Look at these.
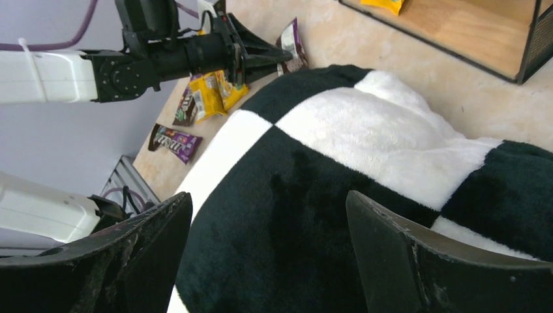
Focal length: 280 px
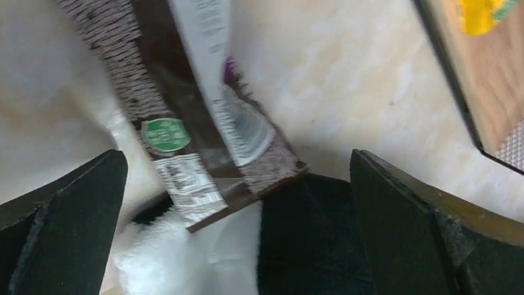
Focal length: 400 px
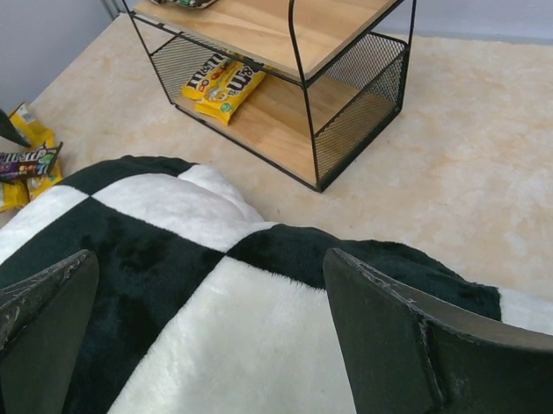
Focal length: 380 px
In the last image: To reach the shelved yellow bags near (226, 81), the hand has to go right.
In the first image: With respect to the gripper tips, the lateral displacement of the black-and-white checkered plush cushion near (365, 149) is seven centimetres right.
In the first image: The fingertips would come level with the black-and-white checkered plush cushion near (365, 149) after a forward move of five centimetres.
